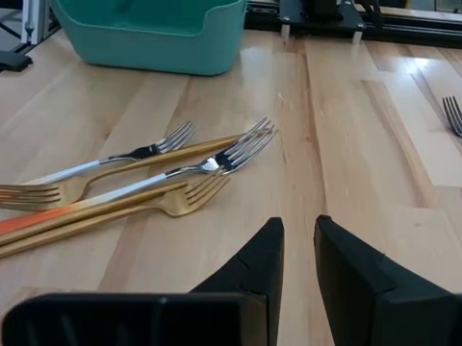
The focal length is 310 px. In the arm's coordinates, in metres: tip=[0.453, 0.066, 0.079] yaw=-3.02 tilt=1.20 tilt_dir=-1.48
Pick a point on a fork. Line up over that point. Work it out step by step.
Fork: pixel (459, 125)
Spot straight below the gripper: (278, 330)
Error right in the image ~ 0.191 m
Error up in the image ~ 0.209 m
Image right, in the arm's axes = (cos(yaw), sin(yaw)) = (cos(-3.02), sin(-3.02)) = (-0.993, -0.121)
Image up, in the arm's axes = (-sin(yaw), cos(yaw)) = (0.121, -0.993)
Move = error right * image right + error up * image up = 0.191 * (-0.993, -0.121) + 0.209 * (0.121, -0.993) = (-0.164, -0.231) m
Goal = tip + move = (0.453, 0.066) + (-0.164, -0.231) = (0.289, -0.165) m
Length of the move = sqrt((-0.164)**2 + (-0.231)**2) = 0.283 m
Lined up before the move (within 0.02 m)? 0.283 >= 0.02, so no
